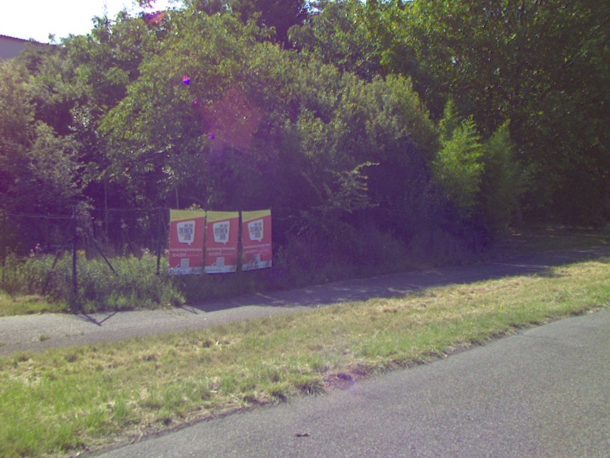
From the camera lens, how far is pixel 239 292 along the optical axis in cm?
1200

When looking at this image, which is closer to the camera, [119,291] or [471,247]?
[119,291]

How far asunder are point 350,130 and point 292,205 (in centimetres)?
266

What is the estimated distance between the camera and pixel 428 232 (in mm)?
18569

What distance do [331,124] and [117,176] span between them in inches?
240

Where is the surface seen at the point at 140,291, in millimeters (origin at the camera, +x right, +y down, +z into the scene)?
(-2892, 1053, 10864)

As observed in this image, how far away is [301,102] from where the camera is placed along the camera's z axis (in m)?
19.5

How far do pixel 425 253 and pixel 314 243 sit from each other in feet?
14.4

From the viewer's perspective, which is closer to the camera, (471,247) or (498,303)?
(498,303)

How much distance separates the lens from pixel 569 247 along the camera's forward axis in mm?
24102

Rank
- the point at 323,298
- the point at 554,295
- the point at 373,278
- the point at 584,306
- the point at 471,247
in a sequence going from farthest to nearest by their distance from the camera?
1. the point at 471,247
2. the point at 373,278
3. the point at 323,298
4. the point at 554,295
5. the point at 584,306

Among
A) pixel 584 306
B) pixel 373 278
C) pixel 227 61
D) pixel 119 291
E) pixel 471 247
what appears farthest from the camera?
pixel 471 247

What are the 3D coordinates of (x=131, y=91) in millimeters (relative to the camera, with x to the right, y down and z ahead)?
(-4620, -3534, 16201)

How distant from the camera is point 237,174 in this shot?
699 inches

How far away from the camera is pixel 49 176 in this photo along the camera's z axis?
16.6m

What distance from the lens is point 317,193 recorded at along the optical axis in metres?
18.6

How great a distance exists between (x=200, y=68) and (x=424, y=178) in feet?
24.2

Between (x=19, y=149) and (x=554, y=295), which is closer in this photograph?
(x=554, y=295)

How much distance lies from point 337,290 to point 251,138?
4.46 meters

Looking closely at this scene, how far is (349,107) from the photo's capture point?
58.4ft

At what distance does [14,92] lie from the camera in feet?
62.3

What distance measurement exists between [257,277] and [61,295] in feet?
13.4

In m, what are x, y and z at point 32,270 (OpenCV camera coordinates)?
(-5.14, 0.76, 11.42)
